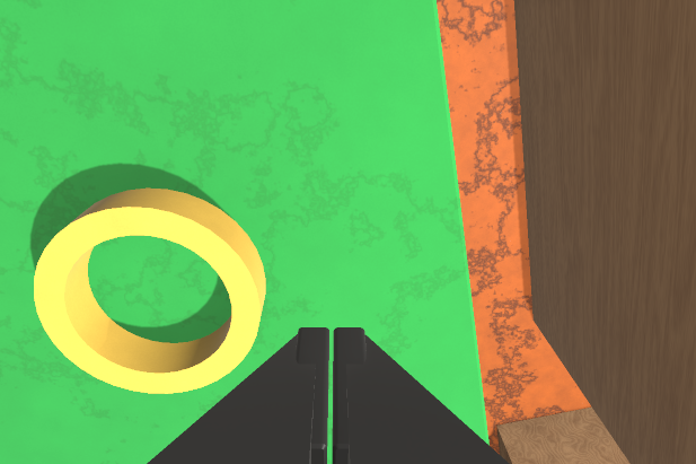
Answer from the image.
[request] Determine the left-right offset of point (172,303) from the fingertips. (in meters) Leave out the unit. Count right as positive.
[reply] -0.086
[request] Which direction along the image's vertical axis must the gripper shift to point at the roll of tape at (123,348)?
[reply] down
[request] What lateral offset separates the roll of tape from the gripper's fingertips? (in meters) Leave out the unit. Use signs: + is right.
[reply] -0.109
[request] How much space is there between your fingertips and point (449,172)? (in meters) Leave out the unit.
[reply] 0.150
